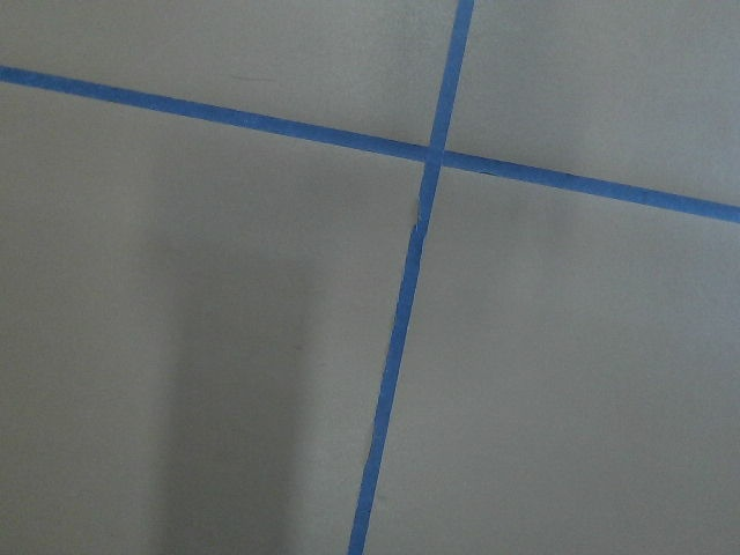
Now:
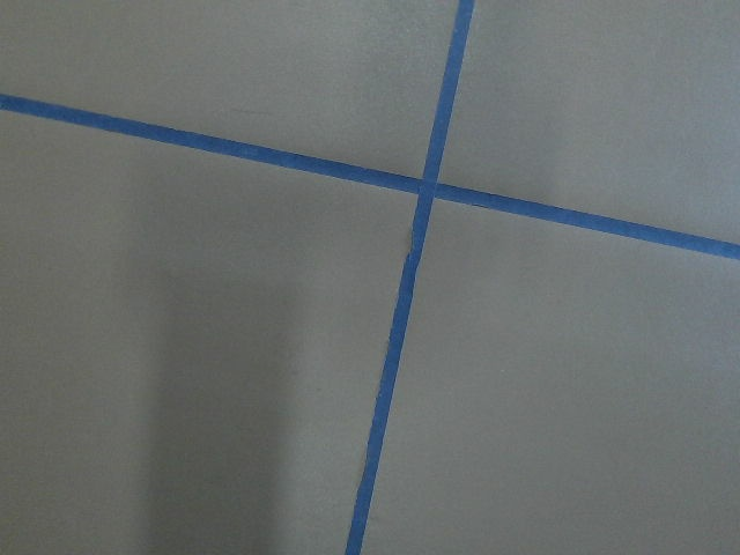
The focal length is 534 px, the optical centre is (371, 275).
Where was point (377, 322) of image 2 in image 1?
[383, 295]
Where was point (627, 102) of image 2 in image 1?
[645, 62]
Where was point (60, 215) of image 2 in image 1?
[60, 188]
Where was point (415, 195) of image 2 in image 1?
[422, 164]
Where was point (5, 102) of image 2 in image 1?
[4, 73]
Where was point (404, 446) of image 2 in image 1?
[411, 423]
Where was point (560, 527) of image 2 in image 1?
[574, 508]
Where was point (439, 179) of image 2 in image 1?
[447, 146]
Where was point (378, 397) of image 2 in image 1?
[385, 372]
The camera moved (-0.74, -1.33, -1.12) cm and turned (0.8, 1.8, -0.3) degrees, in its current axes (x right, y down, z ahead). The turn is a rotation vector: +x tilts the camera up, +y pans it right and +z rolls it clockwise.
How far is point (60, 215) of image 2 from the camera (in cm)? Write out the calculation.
Match in image 1: (60, 188)
Lens distortion: small
Corrected for the turn = (60, 188) rotated by (-0.8, -1.8, 0.3) degrees = (38, 192)
Parallax in y = 192 - 215 = -23 px
Pixels from centre = 192 - 275 = -83 px
Depth = (focal length · move down - pixels from centre · move ahead) / parallax = (534 · (-1.33) - (-83) · (-1.12)) / (-23) = (-710.22 - 92.96) / (-23) = -803.18 / (-23) = 34.9 cm
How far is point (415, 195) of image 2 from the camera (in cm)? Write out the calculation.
Match in image 1: (422, 164)
Lens distortion: small
Corrected for the turn = (422, 164) rotated by (-0.8, -1.8, 0.3) degrees = (406, 172)
Parallax in y = 172 - 195 = -23 px
Pixels from centre = 172 - 275 = -103 px
Depth = (focal length · move down - pixels from centre · move ahead) / parallax = (534 · (-1.33) - (-103) · (-1.12)) / (-23) = (-710.22 - 115.36) / (-23) = -825.58 / (-23) = 35.9 cm
